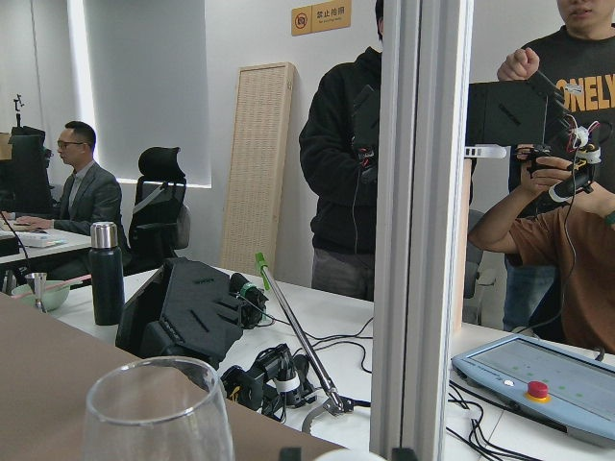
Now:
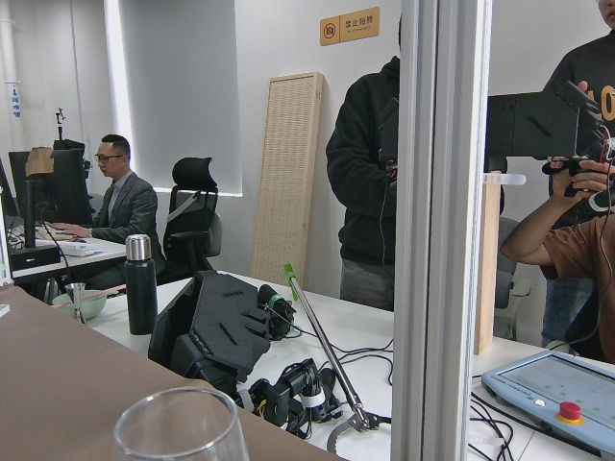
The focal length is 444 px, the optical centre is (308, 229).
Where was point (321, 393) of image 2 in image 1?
[296, 377]
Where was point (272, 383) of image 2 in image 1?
[245, 369]
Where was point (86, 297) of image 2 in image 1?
[48, 287]
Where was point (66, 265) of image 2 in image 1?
[26, 256]
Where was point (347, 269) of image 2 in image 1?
[319, 258]
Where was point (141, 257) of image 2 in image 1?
[107, 245]
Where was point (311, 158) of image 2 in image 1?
[282, 150]
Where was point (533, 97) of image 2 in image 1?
[504, 85]
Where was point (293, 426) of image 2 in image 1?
[267, 412]
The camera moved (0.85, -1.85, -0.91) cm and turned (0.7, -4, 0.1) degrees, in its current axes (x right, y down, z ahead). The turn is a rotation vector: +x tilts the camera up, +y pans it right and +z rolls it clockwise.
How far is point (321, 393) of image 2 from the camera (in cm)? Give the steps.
In image 1: (296, 377)
Lens distortion: small
Without the rotation = (296, 377) rotated by (-0.7, 4, -0.1) degrees = (327, 383)
Shift in y = 383 − 393 = -10 px
Pixels from centre = 383 − 229 = 154 px
Depth = (focal length × move down − pixels from centre × move ahead) / shift = (444 × (-1.85) − 154 × (-0.91)) / (-10) = (-821.4 − (-140.14)) / (-10) = -681.26 / (-10) = 68.1 cm
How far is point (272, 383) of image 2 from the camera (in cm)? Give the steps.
In image 1: (245, 369)
Lens distortion: small
Without the rotation = (245, 369) rotated by (-0.7, 4, -0.1) degrees = (276, 374)
Shift in y = 374 − 383 = -9 px, too small to triangulate
Depth ≈ 86.3 cm
